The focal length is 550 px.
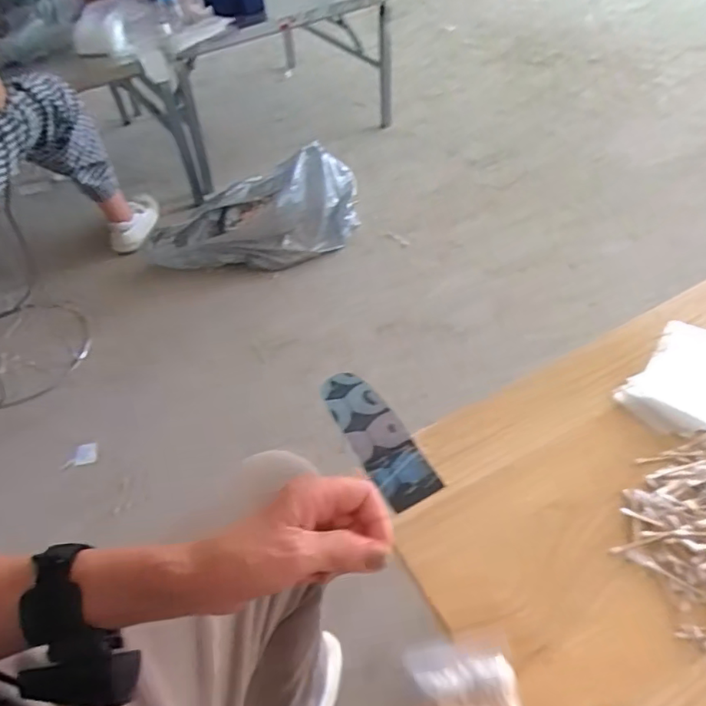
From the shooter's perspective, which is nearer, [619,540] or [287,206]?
[619,540]

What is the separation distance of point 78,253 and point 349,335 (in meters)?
0.93

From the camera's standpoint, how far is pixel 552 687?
17.27 inches

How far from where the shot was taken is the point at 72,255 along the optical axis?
5.621 feet

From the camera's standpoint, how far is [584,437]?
1.926ft

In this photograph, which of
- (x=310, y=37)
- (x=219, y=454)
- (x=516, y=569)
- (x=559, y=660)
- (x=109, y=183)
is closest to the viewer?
(x=559, y=660)

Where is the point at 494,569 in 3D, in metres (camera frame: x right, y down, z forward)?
(0.127, 0.195, 0.497)

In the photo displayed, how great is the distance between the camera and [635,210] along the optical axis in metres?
1.57

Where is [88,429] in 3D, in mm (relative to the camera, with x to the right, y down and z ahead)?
(-585, 169, 1223)

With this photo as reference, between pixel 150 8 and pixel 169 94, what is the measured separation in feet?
0.72

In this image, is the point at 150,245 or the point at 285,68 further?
the point at 285,68

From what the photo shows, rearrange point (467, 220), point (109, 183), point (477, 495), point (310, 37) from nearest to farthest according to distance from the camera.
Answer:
point (477, 495) → point (109, 183) → point (467, 220) → point (310, 37)

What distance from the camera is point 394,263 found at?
1.53m

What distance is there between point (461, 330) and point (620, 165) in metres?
0.85

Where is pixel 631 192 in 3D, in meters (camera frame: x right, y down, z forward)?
(0.812, -0.467, 1.614)

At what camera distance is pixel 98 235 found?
65.64 inches

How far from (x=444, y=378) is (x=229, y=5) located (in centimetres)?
136.4

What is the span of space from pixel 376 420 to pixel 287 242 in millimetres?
1044

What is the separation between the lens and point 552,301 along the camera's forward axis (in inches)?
58.05

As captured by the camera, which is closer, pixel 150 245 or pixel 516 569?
pixel 516 569

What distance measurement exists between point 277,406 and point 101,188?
2.481ft

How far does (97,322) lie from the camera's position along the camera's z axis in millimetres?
1427

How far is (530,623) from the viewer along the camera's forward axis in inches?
18.52
